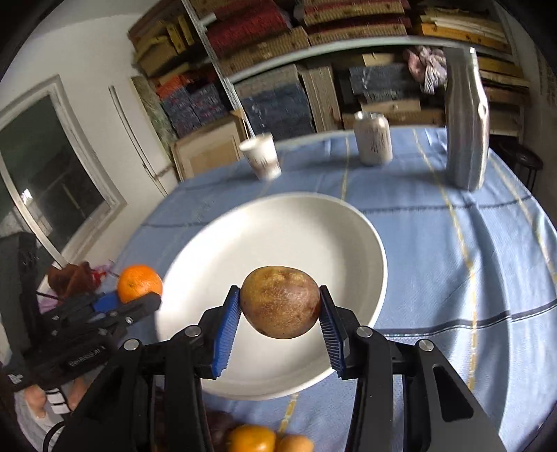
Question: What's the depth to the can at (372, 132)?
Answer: approx. 29.9 cm

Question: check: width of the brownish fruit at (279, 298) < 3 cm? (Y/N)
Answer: N

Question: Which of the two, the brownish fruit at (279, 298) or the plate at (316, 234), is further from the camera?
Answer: the plate

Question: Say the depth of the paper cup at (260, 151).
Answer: approx. 39.6 cm

